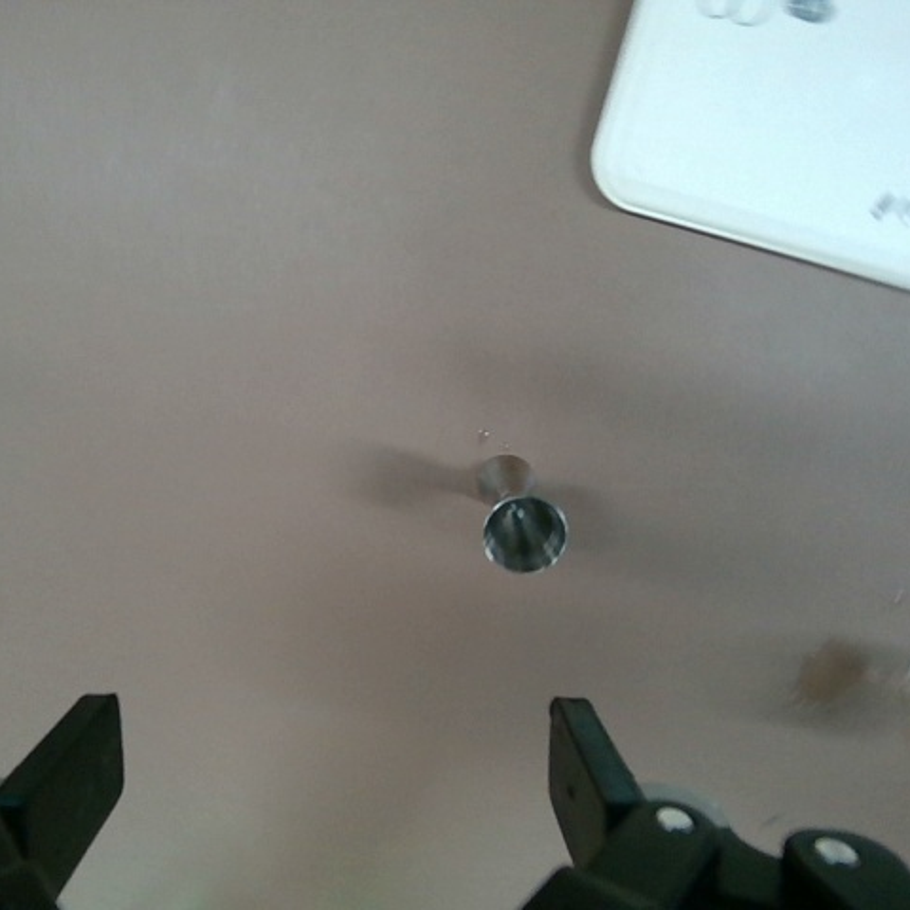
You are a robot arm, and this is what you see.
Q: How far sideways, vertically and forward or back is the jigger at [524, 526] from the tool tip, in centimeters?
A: right 9.1, up 0.4, forward 25.4
